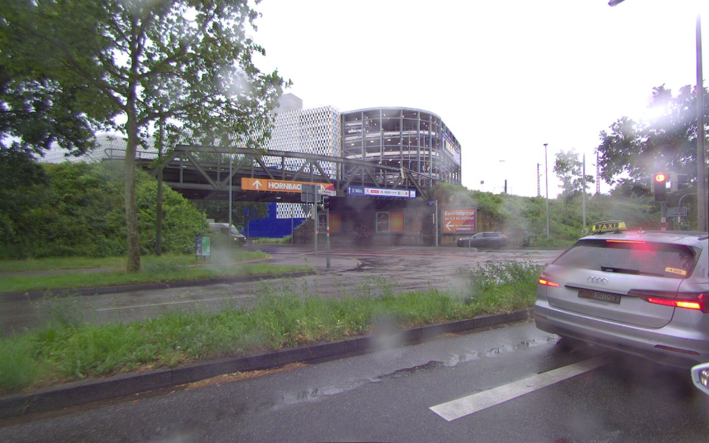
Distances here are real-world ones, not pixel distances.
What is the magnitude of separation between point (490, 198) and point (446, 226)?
23.5 ft

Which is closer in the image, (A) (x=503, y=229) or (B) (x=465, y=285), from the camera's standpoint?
(B) (x=465, y=285)

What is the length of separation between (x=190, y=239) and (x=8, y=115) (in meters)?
9.69

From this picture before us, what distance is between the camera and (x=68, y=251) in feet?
62.7

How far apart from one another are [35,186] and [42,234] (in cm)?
248

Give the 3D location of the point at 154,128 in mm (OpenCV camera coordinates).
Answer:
(-8240, -3748, 14764)

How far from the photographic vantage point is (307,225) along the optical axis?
48992 mm

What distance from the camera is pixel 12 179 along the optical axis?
614 inches

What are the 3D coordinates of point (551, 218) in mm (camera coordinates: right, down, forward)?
(23020, -602, 43082)

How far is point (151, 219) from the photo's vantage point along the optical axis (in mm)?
22441

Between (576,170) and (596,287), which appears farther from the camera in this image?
(576,170)

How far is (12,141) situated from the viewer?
1899cm

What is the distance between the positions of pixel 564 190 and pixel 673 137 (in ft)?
55.7

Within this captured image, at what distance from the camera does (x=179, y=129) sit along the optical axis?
54.3 ft

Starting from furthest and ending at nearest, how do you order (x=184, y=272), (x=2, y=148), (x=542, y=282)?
(x=2, y=148)
(x=184, y=272)
(x=542, y=282)

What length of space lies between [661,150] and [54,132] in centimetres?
6401

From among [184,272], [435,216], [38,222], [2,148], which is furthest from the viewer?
[435,216]

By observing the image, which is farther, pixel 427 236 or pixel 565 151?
pixel 565 151

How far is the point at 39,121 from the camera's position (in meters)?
14.8

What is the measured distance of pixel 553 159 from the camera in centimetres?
4860

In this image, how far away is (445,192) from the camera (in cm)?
4140

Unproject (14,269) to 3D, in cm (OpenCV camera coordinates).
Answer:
(-1280, 163, 1360)

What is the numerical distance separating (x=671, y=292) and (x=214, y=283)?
11.1 meters
